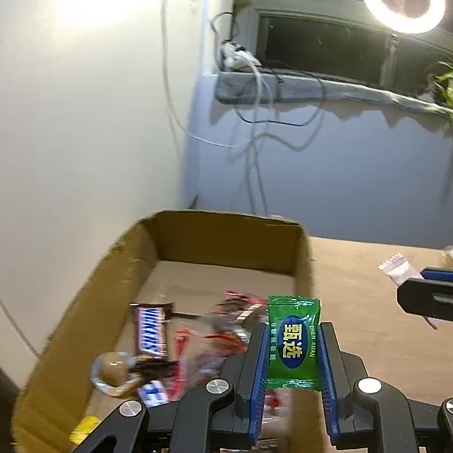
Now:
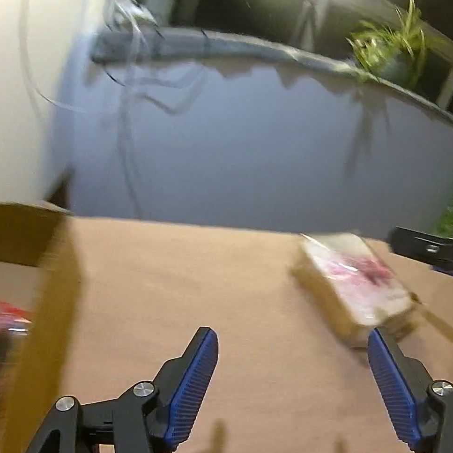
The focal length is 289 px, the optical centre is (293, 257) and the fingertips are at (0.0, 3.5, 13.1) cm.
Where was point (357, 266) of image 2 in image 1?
out of view
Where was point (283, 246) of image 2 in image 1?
[430, 255]
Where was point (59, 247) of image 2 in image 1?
[306, 243]
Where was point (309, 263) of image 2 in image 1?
out of view
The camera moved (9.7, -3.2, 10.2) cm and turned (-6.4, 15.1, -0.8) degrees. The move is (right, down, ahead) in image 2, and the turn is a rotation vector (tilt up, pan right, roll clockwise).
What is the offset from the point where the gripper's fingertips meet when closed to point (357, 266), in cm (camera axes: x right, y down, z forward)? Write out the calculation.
Same point in image 1: out of view, so can't triangulate
Depth by eye ≈ 26.0 cm
Right of the camera = (x − centre x) × depth ÷ focal length = (357 − 293) × 26.0 ÷ 289 = 5.8 cm
Down from the camera = (y − centre y) × depth ÷ focal length = (266 − 257) × 26.0 ÷ 289 = 0.8 cm
Offset = (right, down, depth) − fingertips = (5.8, 0.8, 26.0) − (0.0, 3.5, 13.1) = (5.8, -2.7, 12.9) cm
If I closed now, would that point be between the fingertips? no
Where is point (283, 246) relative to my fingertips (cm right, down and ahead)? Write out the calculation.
Same point in image 1: (430, 255)
Lens distortion: too large to triangulate
Depth by eye ≈ 30.6 cm
Right of the camera = (x − centre x) × depth ÷ focal length = (283 − 293) × 30.6 ÷ 289 = -1.1 cm
Down from the camera = (y − centre y) × depth ÷ focal length = (246 − 257) × 30.6 ÷ 289 = -1.2 cm
Offset = (right, down, depth) − fingertips = (-1.1, -1.2, 30.6) − (0.0, 3.5, 13.1) = (-1.1, -4.7, 17.5) cm
If I closed now, would that point be between the fingertips? no
